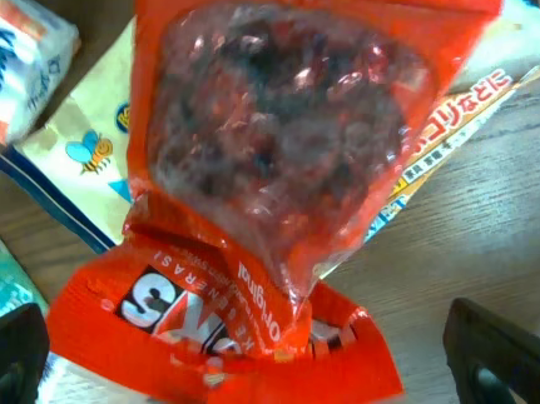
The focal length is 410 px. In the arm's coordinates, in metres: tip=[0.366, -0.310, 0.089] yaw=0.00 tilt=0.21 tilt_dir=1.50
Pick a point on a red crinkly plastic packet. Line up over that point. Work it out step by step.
Red crinkly plastic packet: at (211, 322)
Where the gripper would land: (244, 203)
Error right in the picture ≈ -0.010 m
Error up in the picture ≈ -0.018 m
Picture right, in the arm's axes = (cos(yaw), sin(yaw)) = (cos(0.00), sin(0.00)) = (1.000, 0.000)
Picture up, in the arm's axes = (-sin(yaw), cos(yaw)) = (0.000, 1.000)
Move = error right · picture right + error up · picture up = -0.010 · (1.000, 0.000) + (-0.018) · (0.000, 1.000) = (-0.010, -0.018) m
New position = tip + move = (0.366, -0.310) + (-0.010, -0.018) = (0.356, -0.328) m
Distance to move = √((-0.010)² + (-0.018)²) = 0.021 m
Lined up before the move (within 0.02 m)? 0.021 ≥ 0.02, so no
